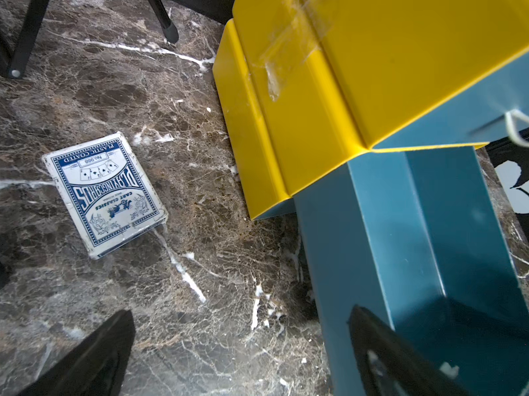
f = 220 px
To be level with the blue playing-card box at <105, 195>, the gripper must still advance 10.7 cm.
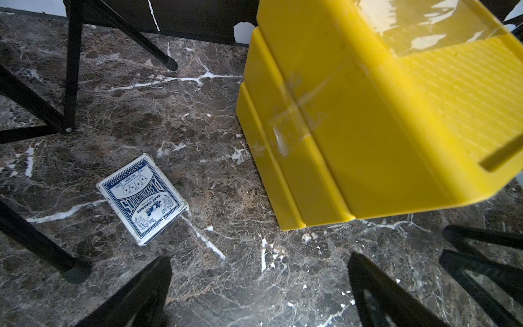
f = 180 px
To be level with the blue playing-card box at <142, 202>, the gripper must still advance 11.8 cm.
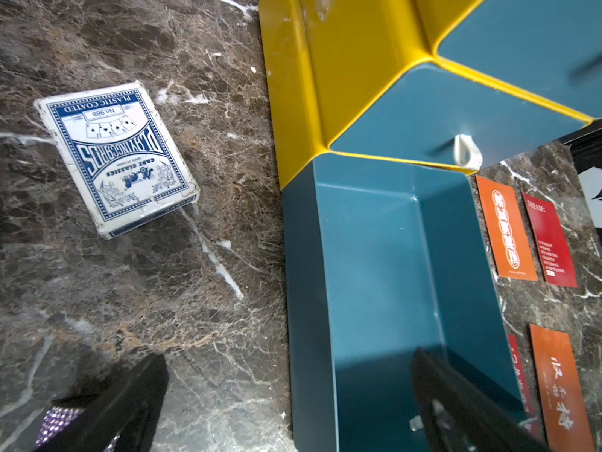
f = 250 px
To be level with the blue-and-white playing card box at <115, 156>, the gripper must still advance 10.6 cm.
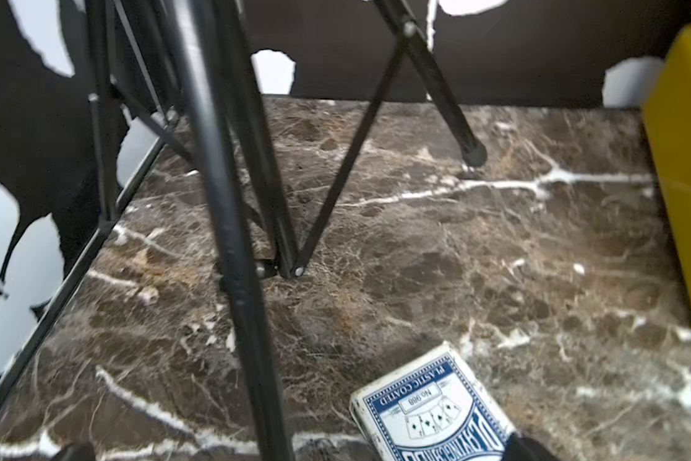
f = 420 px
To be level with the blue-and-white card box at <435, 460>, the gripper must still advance 6.8 cm.
